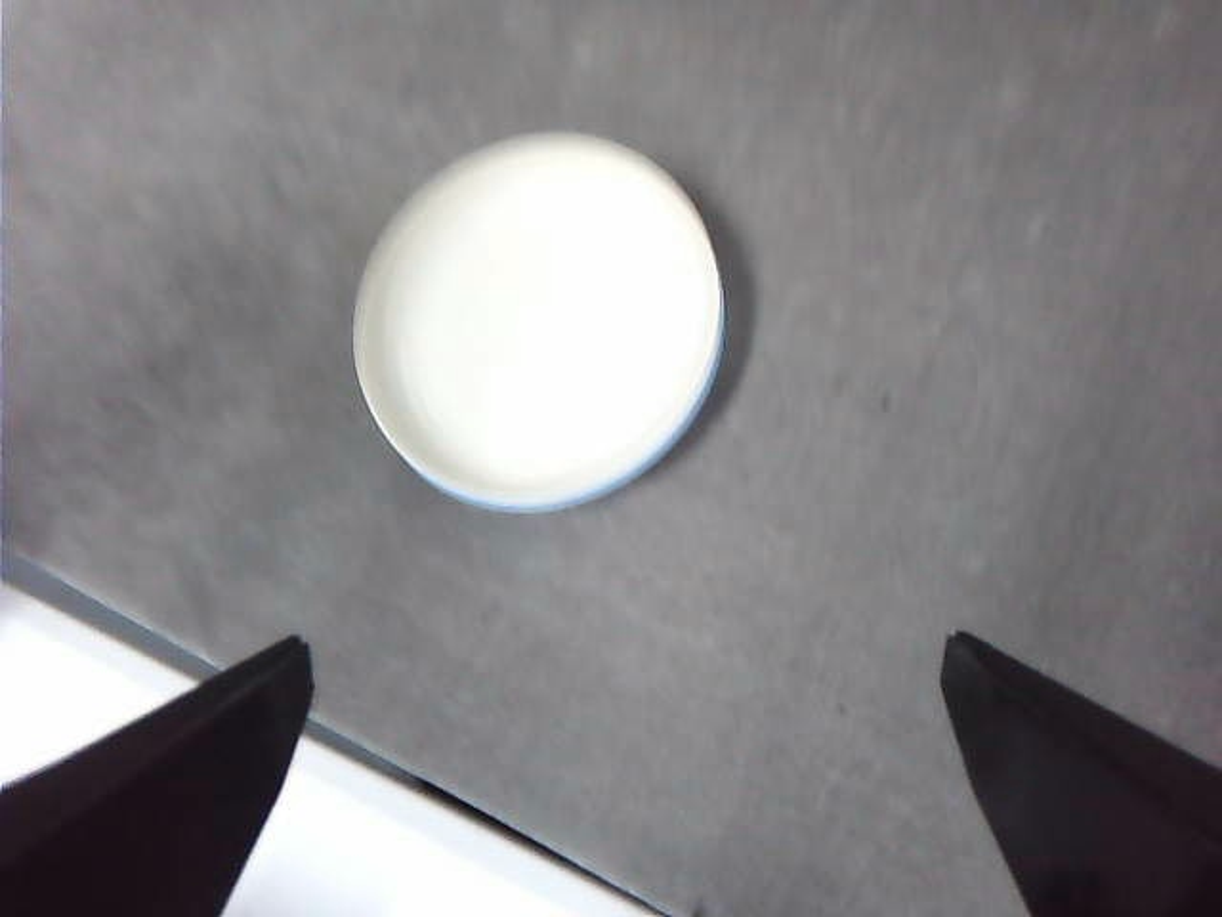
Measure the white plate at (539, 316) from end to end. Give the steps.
Actual size ~ 20.6 cm
Edges: (359, 383), (716, 264)
Size in pixels = sqrt((716 - 359)**2 + (383 - 264)**2) = 376 px
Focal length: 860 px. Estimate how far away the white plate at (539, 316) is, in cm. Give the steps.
Depth = focal length * actual size / size in pixels = 860 * 20.6 / 376 = 47.1 cm
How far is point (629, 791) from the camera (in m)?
0.394
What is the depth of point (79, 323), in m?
0.573
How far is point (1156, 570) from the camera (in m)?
0.374
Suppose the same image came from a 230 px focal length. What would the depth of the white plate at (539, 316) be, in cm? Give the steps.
Depth = focal length * actual size / size in pixels = 230 * 20.6 / 376 = 12.6 cm
